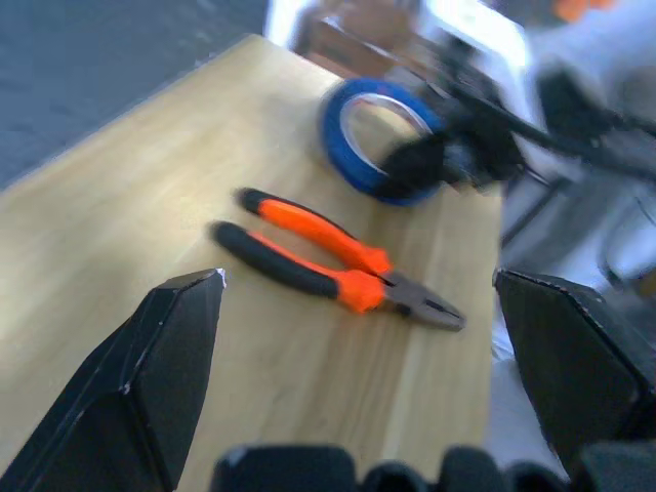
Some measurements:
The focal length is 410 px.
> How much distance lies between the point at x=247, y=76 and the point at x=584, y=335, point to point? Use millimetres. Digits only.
383
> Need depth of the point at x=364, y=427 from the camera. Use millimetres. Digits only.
210
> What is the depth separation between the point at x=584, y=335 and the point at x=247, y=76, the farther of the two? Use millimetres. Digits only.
315
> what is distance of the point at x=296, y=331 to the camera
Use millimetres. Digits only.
231
